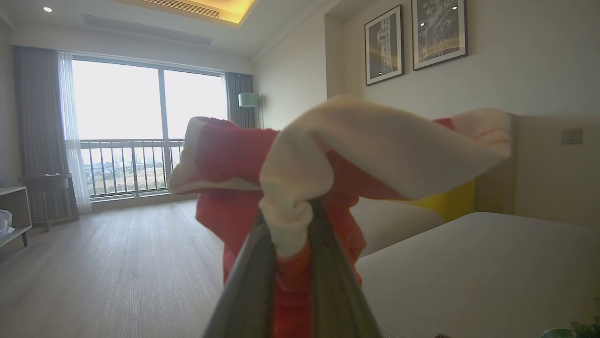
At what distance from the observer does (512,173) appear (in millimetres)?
1289

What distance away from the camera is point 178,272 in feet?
4.476

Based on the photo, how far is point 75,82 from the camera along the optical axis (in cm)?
276.4

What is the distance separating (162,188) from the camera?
128.62 inches

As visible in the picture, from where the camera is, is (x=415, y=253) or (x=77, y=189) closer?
(x=415, y=253)

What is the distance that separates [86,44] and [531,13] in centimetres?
425.0

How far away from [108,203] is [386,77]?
11.801 feet

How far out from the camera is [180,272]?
4.437 feet

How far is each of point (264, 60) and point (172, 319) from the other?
336.1 centimetres

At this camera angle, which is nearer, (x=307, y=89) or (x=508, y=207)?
(x=508, y=207)

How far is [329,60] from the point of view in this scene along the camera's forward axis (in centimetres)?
243.4

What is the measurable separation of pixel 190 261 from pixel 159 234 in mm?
732

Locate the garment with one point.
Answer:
[328,159]

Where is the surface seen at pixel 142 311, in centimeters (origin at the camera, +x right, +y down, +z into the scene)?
(-71.5, 68.4, 102.5)

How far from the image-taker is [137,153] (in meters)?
3.172

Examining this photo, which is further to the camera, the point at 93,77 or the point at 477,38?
the point at 93,77

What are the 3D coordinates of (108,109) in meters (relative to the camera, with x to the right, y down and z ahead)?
(-2.507, -0.698, 2.980)

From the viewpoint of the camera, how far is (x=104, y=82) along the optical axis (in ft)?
9.647
